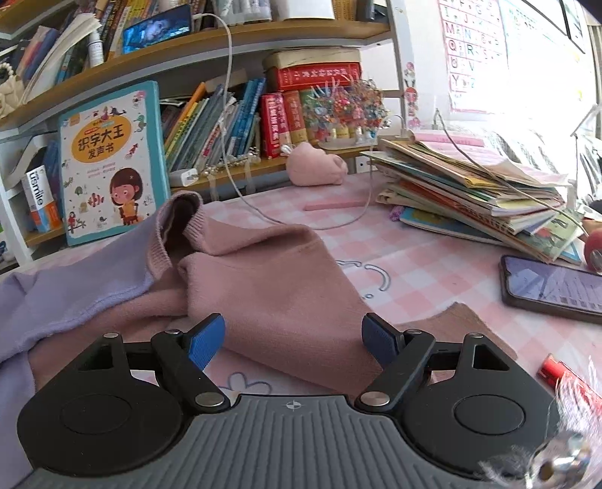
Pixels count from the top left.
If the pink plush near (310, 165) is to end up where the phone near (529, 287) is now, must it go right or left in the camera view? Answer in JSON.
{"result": "right"}
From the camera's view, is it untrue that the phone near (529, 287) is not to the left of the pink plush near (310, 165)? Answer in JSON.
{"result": "no"}
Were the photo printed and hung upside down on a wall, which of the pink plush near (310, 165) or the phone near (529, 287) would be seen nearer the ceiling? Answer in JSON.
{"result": "the phone"}
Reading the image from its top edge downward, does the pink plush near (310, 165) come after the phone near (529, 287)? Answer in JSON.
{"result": "no"}
